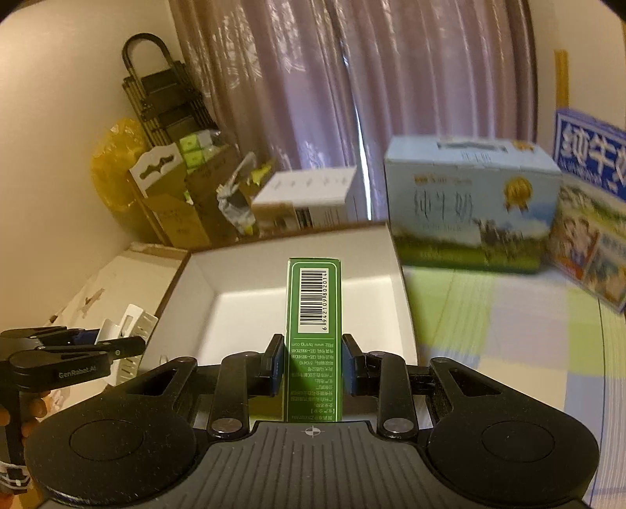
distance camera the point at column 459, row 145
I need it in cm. 38.6
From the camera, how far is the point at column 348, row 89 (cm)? 116.9
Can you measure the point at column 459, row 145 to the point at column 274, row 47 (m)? 1.295
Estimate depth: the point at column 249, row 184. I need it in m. 1.080
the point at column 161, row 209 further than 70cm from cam Yes.
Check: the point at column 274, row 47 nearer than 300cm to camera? Yes.
